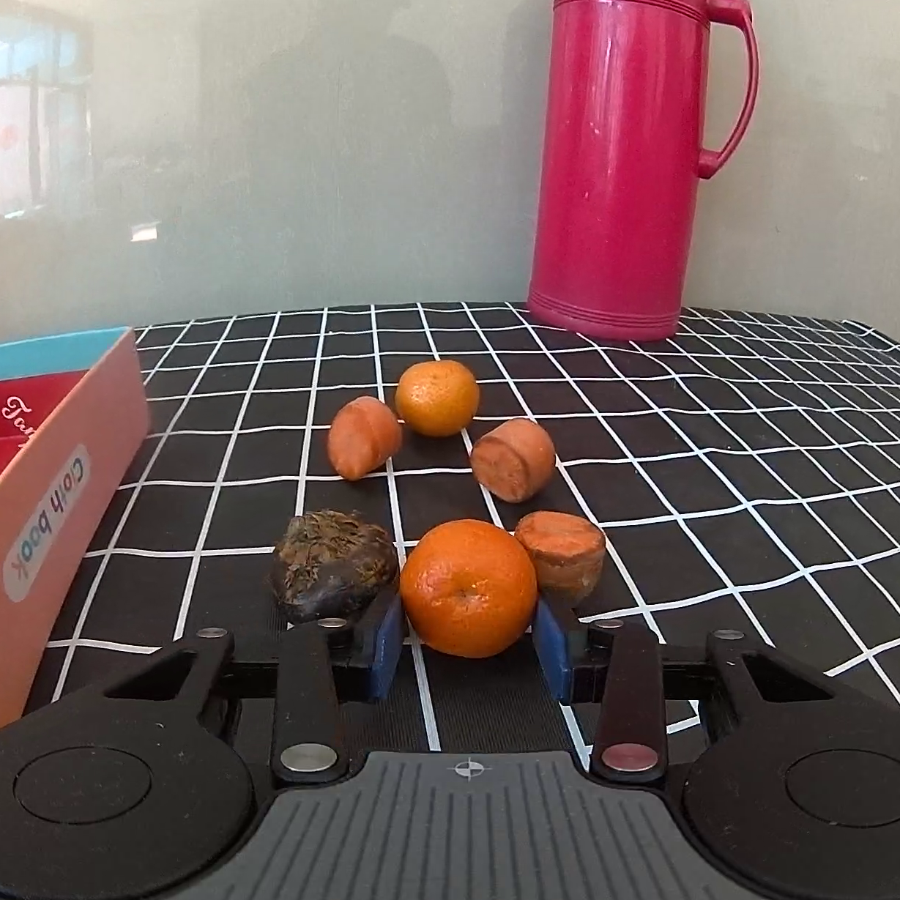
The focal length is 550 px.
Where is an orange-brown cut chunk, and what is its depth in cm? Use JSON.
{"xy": [562, 563], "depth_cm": 16.1}
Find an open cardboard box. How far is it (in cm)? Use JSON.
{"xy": [31, 519], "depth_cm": 13.7}
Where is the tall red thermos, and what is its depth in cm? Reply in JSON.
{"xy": [632, 153], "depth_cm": 34.6}
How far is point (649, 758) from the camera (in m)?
0.06
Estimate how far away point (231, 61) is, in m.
0.34
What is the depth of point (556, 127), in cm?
36.5
